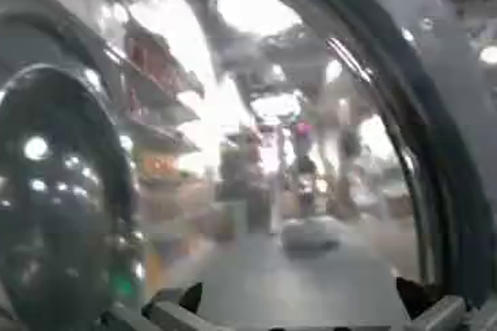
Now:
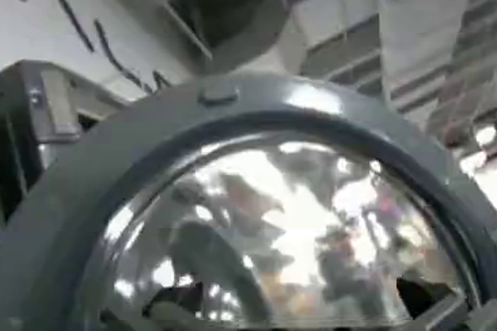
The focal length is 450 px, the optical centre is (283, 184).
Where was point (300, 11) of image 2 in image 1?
out of view
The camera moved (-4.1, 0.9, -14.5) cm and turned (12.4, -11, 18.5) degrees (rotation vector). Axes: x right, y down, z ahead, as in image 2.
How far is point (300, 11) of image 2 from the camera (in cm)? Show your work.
In image 1: out of view, so can't triangulate
Estimated depth ≈ 556.5 cm
